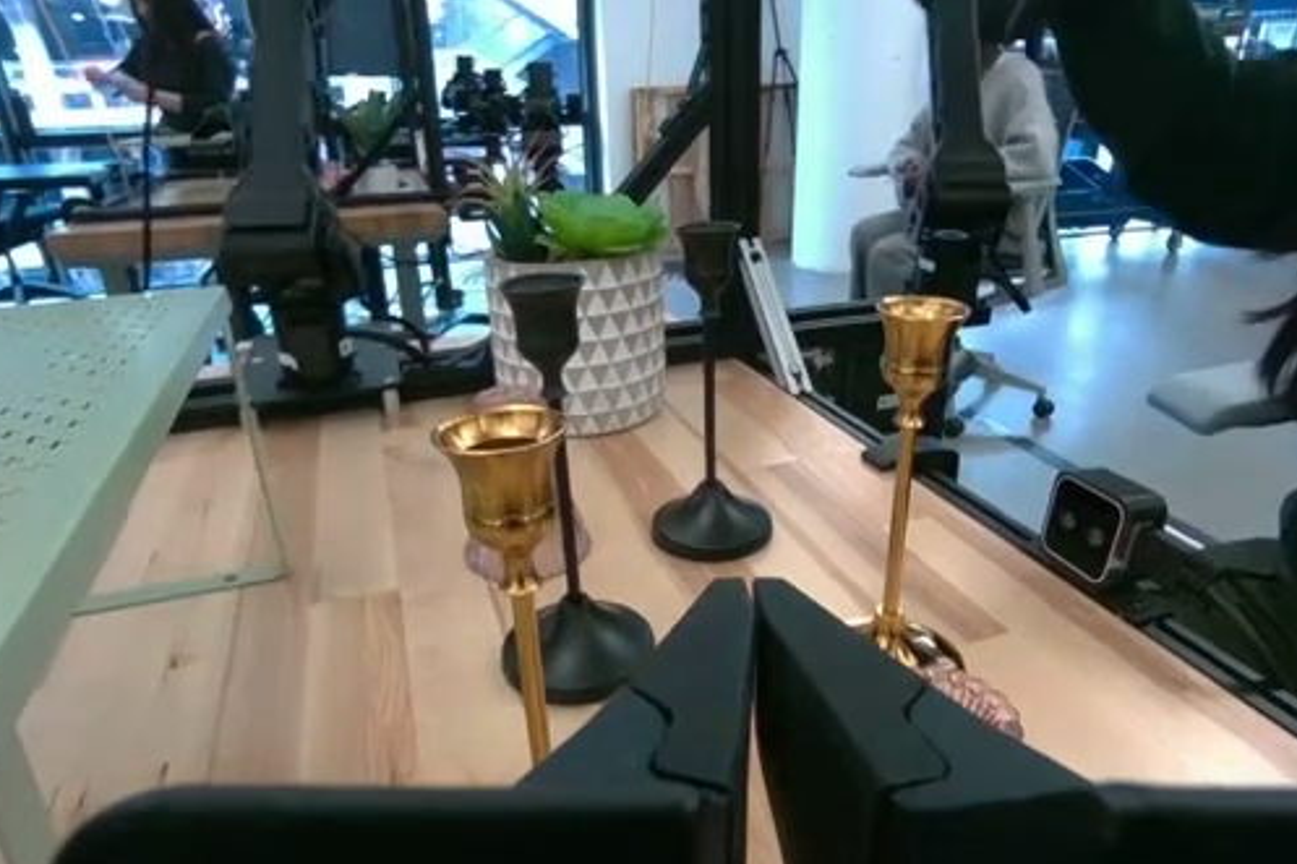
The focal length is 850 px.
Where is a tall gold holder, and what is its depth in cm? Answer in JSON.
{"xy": [499, 442], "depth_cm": 20.8}
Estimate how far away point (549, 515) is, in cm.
21.4
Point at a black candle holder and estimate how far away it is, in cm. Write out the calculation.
Location: (713, 528)
Edges: (712, 223), (712, 559)
Size in the image = 559 − 223 = 336 px
Real size ≈ 17.6 cm
Distance from the camera = focal length × real size / size in the image = 850 × 17.6 / 336 = 44.5 cm
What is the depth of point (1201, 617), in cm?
38.1
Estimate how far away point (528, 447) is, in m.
0.199
